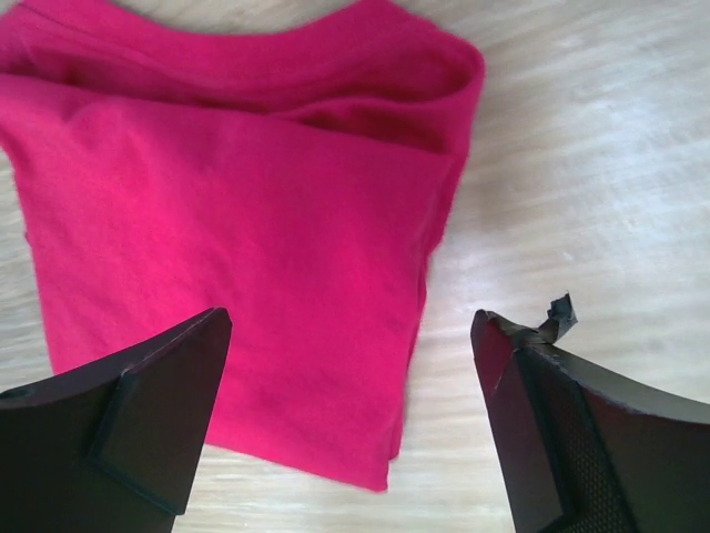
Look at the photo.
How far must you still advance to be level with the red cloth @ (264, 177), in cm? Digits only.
6.3

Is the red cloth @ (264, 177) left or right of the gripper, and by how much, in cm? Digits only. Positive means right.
-3.6

